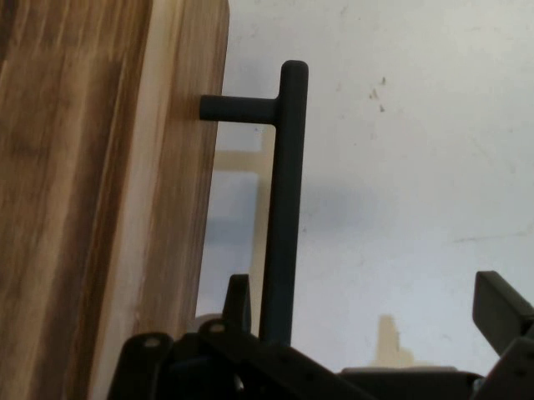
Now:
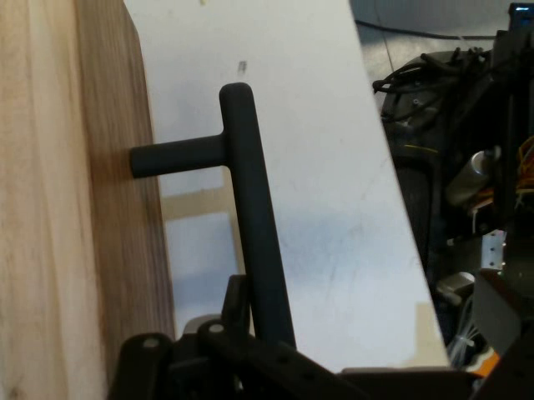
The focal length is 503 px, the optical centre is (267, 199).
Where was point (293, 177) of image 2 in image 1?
out of view
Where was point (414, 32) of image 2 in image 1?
out of view
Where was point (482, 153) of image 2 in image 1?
out of view
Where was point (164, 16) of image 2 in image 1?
out of view
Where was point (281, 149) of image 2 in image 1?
out of view
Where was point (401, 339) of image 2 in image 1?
out of view
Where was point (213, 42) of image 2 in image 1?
out of view
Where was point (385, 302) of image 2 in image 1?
out of view
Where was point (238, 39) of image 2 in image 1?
out of view
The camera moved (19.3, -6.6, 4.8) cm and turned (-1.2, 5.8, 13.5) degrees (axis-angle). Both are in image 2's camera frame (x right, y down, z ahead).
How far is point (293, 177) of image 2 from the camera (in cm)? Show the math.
In image 1: out of view, so can't triangulate
Depth by eye: about 27.6 cm
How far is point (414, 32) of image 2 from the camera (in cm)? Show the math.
In image 1: out of view, so can't triangulate
Depth by eye: about 94.2 cm
